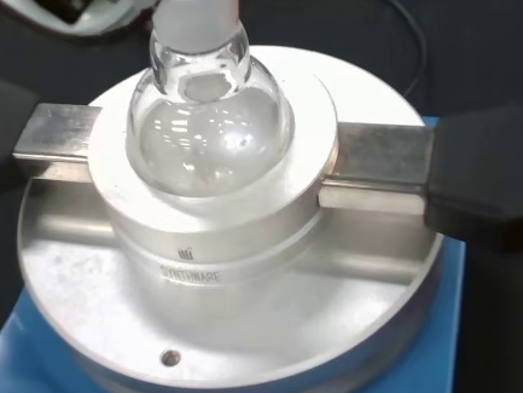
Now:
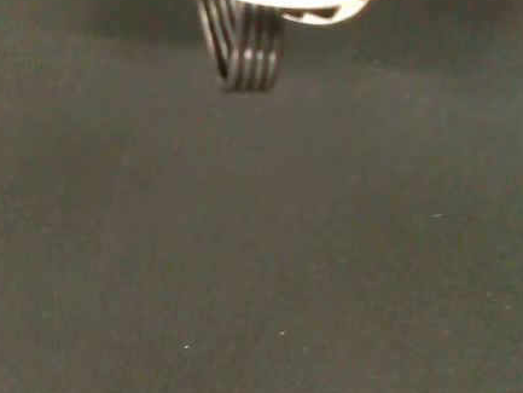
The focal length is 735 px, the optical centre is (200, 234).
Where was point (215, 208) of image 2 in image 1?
out of view
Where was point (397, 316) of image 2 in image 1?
out of view
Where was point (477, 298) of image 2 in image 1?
out of view
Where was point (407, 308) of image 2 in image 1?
out of view
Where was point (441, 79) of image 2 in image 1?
out of view
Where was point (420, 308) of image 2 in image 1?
out of view
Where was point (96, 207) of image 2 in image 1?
out of view
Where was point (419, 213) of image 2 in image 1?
out of view
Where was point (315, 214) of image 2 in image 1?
out of view
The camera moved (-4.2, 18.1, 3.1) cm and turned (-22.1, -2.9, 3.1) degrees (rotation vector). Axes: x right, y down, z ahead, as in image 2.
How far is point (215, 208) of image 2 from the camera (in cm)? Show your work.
Same point in image 1: out of view, so can't triangulate
Estimated depth ≈ 23.7 cm
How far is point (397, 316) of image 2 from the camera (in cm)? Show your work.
Same point in image 1: out of view, so can't triangulate
Estimated depth ≈ 21.7 cm
